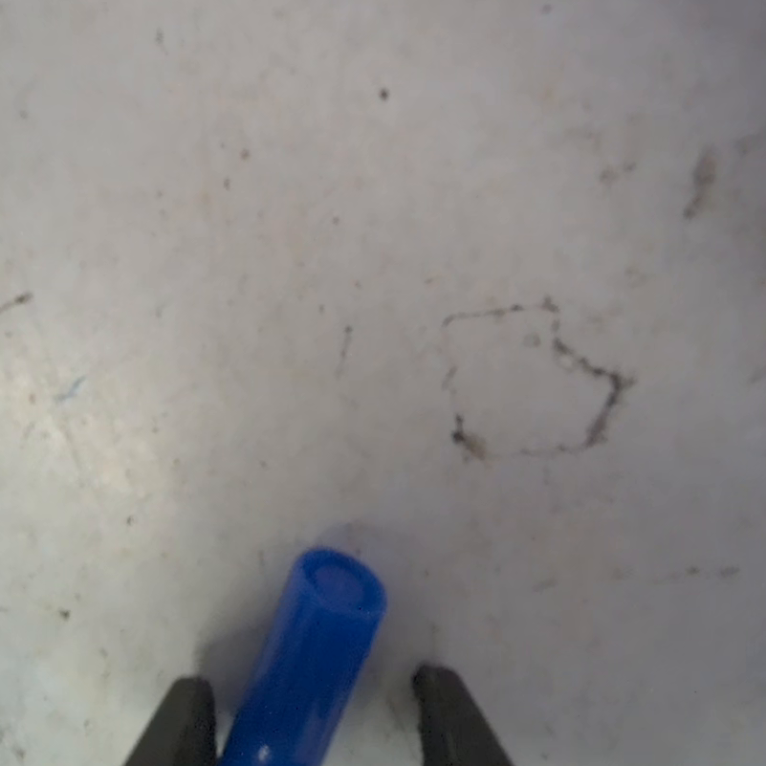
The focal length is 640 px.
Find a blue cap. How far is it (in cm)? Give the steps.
Position in the image: (319, 630)
Endpoints: (252, 672), (343, 708)
Size in the image = √((343 - 252)² + (708 - 672)²) = 98 px
Actual size ≈ 1.3 cm
Depth = focal length · actual size / size in the image = 640 · 1.3 / 98 = 8.5 cm
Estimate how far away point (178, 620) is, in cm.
9.5
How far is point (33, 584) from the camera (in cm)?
9.5
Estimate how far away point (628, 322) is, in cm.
8.2
